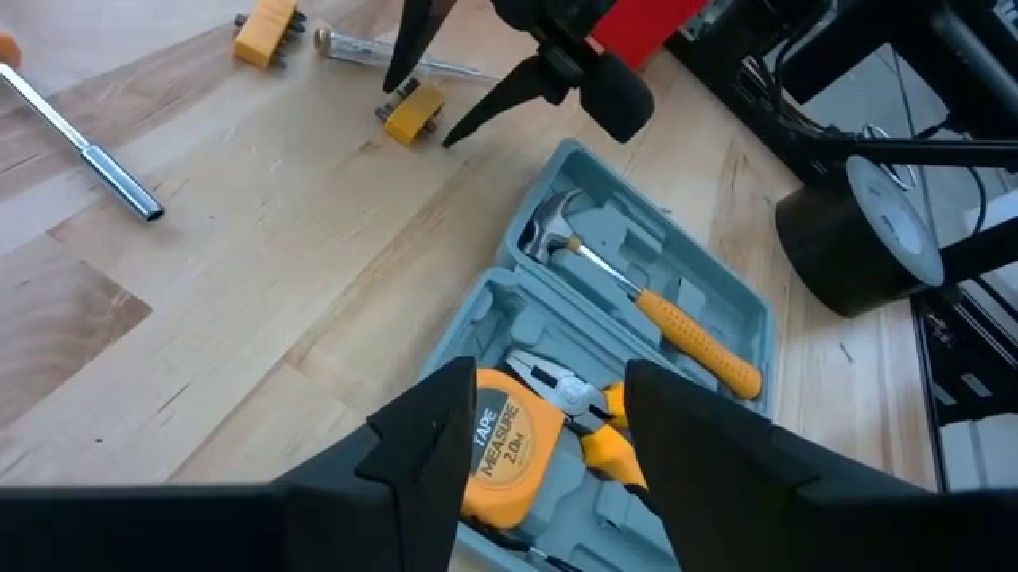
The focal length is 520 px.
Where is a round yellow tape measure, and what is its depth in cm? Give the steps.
Position in the image: (517, 421)
Edges: (505, 528), (522, 385)
Size in pixels = √((522 - 505)² + (528 - 385)²) = 144 px
Real size ≈ 6.0 cm
Distance from the camera = focal length × real size / size in pixels = 520 × 6.0 / 144 = 21.7 cm
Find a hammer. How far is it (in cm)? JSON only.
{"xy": [549, 235], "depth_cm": 29.6}
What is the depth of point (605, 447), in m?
0.25
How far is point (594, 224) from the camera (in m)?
0.32
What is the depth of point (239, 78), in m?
0.26
